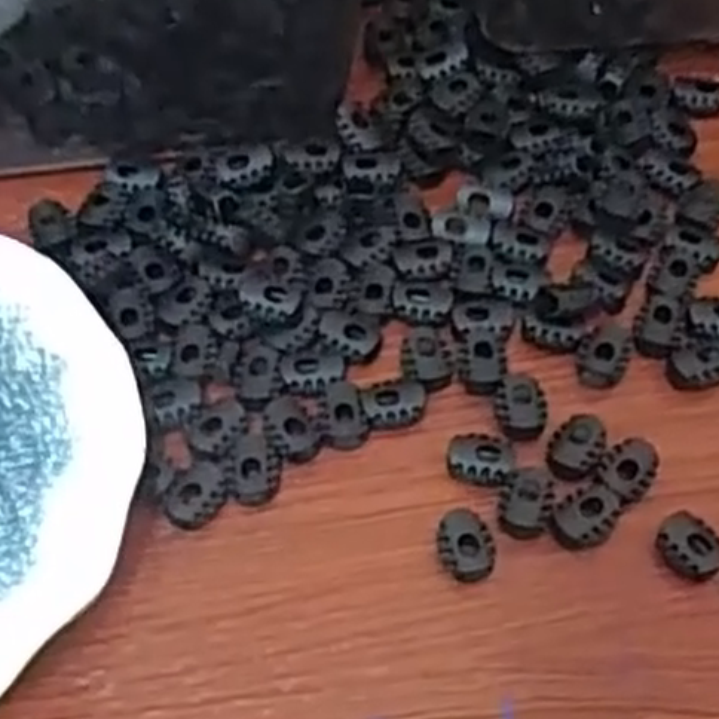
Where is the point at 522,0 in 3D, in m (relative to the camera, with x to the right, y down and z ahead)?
(0.062, -0.136, 0.444)

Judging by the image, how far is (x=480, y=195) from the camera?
16.83 inches

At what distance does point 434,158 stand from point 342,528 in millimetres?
152

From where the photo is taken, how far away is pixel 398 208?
423 millimetres

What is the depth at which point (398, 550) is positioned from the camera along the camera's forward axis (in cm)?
36.0

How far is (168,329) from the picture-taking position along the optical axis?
1.300ft

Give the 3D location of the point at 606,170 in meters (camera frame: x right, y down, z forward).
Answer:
(0.093, -0.070, 0.431)

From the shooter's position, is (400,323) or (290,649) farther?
(400,323)

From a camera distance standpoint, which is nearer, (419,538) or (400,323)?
(419,538)

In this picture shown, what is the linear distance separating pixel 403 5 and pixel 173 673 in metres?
0.294

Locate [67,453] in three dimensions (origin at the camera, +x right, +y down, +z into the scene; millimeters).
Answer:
(-93, 30, 357)

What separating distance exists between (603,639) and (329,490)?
0.100 metres

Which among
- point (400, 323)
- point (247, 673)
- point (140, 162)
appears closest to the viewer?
point (247, 673)

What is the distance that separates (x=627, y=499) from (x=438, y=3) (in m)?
0.237

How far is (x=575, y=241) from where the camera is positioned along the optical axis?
42.6 cm

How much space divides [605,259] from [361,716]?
18.6 centimetres

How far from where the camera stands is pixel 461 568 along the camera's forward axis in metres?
0.346

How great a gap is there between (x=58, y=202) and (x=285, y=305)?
10.4 cm

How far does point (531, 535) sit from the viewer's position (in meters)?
0.359

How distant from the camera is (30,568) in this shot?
0.336 m

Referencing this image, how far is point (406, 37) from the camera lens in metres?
0.476

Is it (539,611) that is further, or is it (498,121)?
(498,121)

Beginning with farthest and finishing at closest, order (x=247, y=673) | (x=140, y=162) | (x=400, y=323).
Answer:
(x=140, y=162) → (x=400, y=323) → (x=247, y=673)
